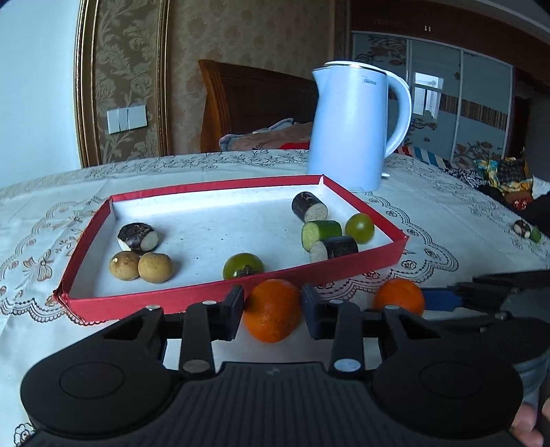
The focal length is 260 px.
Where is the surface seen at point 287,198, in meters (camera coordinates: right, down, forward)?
(0.022, -0.044, 0.372)

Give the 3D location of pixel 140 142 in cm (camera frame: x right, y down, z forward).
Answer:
(-53.0, -34.6, 90.3)

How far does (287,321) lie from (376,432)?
0.364 ft

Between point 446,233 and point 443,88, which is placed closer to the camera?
point 446,233

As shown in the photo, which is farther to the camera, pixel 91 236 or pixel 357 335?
pixel 91 236

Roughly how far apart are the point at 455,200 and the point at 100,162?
108.8 centimetres

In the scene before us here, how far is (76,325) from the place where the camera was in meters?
0.154

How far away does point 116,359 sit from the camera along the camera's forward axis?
55 millimetres

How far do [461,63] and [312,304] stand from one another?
3816 mm

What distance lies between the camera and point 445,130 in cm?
265.1

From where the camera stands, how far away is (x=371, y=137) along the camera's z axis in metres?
0.408

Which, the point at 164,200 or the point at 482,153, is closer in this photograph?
the point at 164,200

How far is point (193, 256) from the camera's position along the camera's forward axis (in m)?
0.250

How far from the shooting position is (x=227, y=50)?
1.166 metres

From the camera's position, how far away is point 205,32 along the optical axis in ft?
3.252

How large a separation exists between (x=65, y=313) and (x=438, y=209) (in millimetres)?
538

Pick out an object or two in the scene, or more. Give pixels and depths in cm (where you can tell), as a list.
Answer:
- red tray [155,304]
- white kettle [354,127]: 39.9 cm

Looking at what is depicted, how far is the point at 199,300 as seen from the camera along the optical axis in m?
0.175
